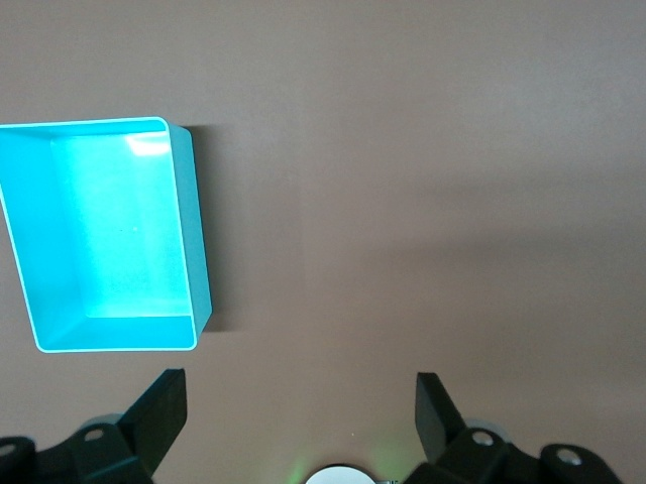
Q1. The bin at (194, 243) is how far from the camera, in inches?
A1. 22.7 inches

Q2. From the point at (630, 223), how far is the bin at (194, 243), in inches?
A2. 26.0 inches

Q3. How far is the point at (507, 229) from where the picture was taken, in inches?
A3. 23.7 inches

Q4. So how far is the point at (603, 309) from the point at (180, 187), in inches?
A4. 26.7 inches

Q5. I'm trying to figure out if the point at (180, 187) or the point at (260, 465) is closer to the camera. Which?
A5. the point at (180, 187)

